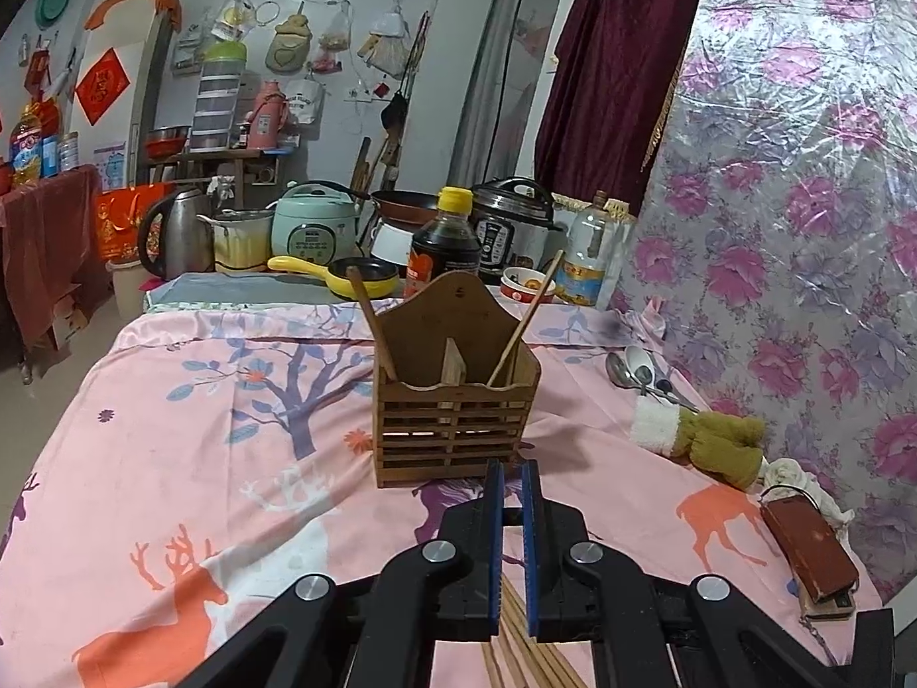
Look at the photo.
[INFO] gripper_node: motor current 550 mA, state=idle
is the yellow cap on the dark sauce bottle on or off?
on
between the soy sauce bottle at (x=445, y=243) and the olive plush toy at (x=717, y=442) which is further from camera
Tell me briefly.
Probably the olive plush toy.
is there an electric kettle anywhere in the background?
Yes, there's a silver one with a black handle on the left.
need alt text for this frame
A black gripper over a pink deer-print cloth, facing a wooden utensil holder with kitchen items behind it.
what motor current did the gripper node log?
550 mA
